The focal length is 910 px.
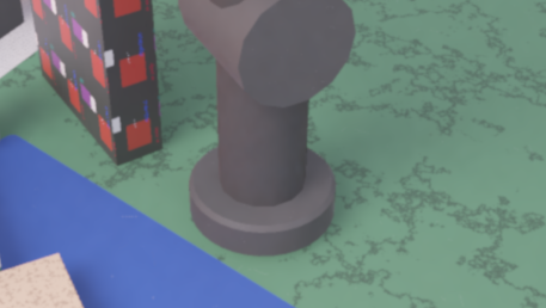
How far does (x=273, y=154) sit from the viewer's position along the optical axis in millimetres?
728

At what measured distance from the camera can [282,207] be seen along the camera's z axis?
76.2 centimetres

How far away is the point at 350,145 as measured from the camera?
0.886 m

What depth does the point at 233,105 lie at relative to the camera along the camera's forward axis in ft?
2.318

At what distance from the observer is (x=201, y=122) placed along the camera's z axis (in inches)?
35.88

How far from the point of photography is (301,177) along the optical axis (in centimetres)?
76.8

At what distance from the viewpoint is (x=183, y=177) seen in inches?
33.23

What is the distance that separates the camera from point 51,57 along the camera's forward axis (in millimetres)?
916

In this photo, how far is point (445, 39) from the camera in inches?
40.98
